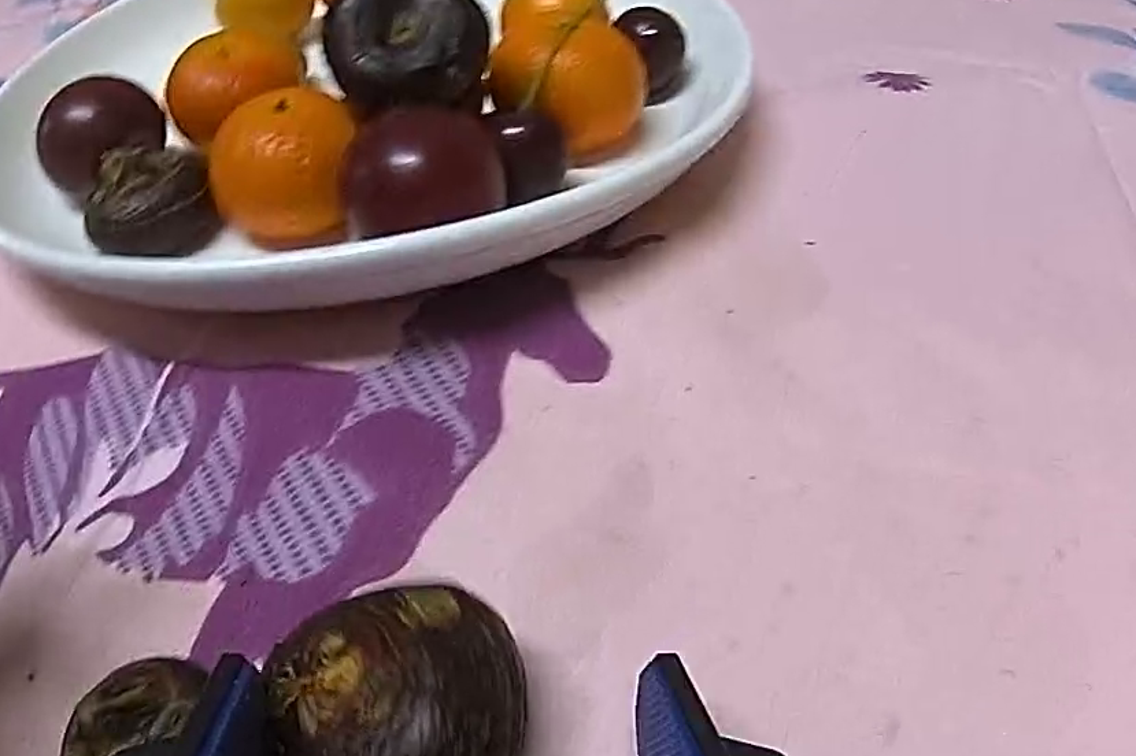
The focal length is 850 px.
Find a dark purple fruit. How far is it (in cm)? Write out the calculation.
Pixel: (415, 167)
Edges: (343, 183), (495, 148)
Span in the image = √((495 − 343)² + (183 − 148)²) = 156 px
True span ≈ 3.5 cm
Depth = focal length × true span ÷ span in the image = 850 × 3.5 ÷ 156 = 19.1 cm
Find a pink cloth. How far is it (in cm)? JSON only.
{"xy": [985, 421], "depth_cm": 15.7}
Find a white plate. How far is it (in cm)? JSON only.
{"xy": [133, 37], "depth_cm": 30.0}
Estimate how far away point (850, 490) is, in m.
0.153
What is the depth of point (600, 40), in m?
0.208
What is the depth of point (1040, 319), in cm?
17.2
